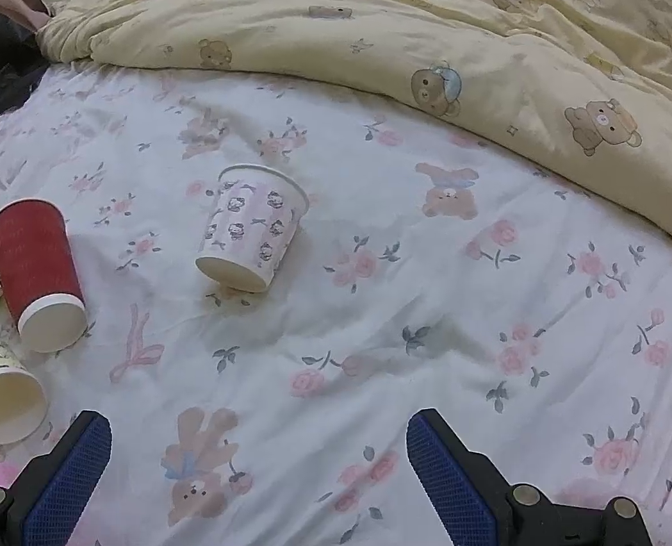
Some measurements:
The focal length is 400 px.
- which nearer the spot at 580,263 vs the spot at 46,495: The spot at 46,495
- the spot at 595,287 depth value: 9.0 inches
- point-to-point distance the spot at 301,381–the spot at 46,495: 7.1 inches
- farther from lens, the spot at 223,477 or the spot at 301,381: The spot at 301,381
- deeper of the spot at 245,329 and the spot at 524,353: The spot at 245,329
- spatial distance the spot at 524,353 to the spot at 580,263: 3.4 inches
